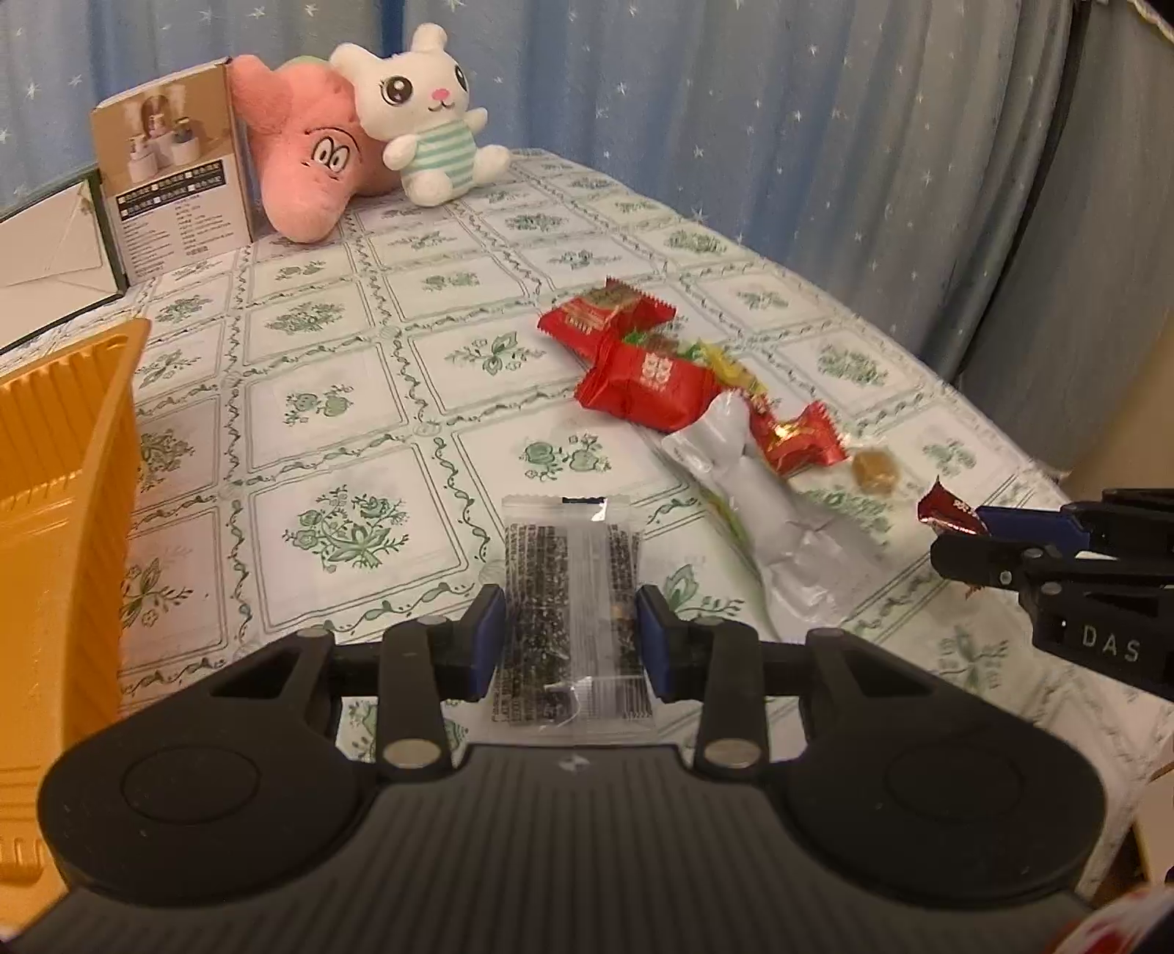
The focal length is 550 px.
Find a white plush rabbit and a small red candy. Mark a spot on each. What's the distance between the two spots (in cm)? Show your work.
White plush rabbit: at (409, 97), depth ≈ 38.8 cm
Small red candy: at (650, 389), depth ≈ 25.2 cm
Difference across the image ≈ 33.9 cm
Depth difference = 38.8 − 25.2 = 13.6 cm
Total distance = √(difference across the image² + depth difference²) = √(33.9² + 13.6²) = 36.5 cm
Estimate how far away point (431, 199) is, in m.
0.44
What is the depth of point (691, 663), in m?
0.10
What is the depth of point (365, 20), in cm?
45.8
